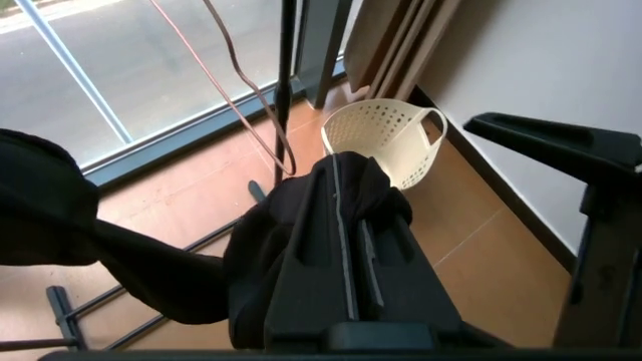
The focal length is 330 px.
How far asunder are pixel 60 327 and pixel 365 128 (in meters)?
1.269

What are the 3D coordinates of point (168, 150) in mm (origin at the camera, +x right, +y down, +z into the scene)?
(-608, -121, 1305)

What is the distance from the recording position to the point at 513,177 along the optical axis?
1.300 metres

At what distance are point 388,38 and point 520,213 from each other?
0.889 meters

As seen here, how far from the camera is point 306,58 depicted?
137.9 centimetres

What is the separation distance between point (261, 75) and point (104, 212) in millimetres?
846

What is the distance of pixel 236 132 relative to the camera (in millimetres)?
1428

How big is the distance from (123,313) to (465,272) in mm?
1234

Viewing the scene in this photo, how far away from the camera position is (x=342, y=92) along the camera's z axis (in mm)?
1616

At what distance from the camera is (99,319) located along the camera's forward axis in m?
1.074

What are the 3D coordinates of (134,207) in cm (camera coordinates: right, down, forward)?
(-69.5, 10.0, 122.0)

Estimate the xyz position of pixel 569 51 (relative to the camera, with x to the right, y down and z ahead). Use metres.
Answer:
(0.704, -0.363, 0.902)

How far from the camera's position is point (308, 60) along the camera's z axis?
1.376 metres

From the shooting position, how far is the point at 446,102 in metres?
1.387

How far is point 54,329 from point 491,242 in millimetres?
1592

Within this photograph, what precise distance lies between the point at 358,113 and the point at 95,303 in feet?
3.772

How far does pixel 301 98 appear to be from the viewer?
1.559m

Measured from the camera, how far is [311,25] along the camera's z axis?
48.37 inches
